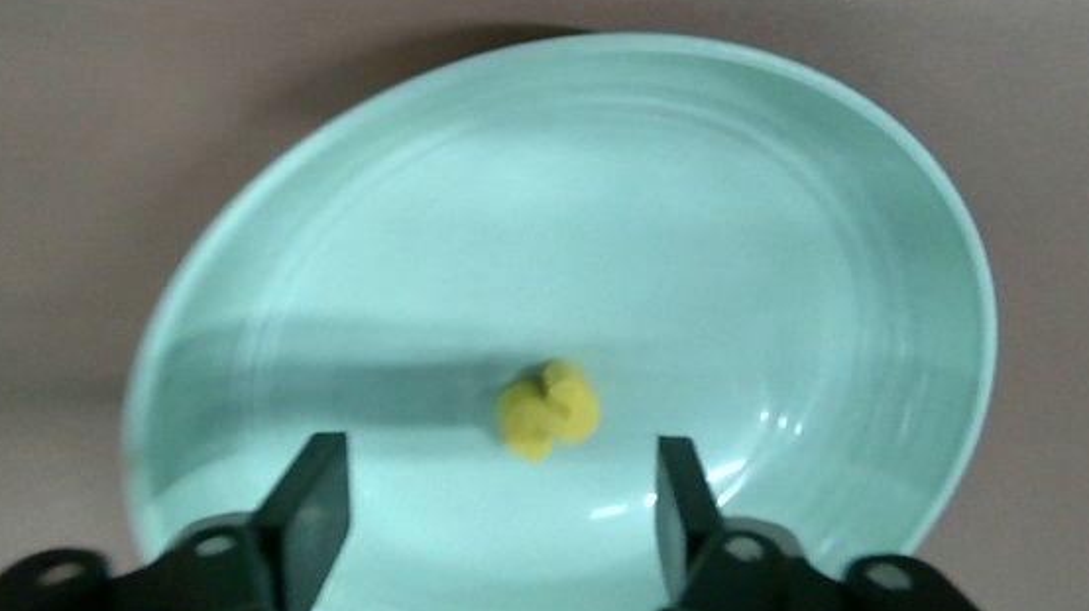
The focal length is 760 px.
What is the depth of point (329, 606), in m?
0.196
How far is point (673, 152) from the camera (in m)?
0.169
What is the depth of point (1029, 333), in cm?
21.6
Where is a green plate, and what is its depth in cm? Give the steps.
Location: (685, 217)
Edges: (142, 348), (993, 348)
Apparent size = 993 − 142 = 851 px
True size ≈ 18.6 cm
Distance from the camera = focal length × true size / apparent size = 760 × 18.6 / 851 = 16.6 cm
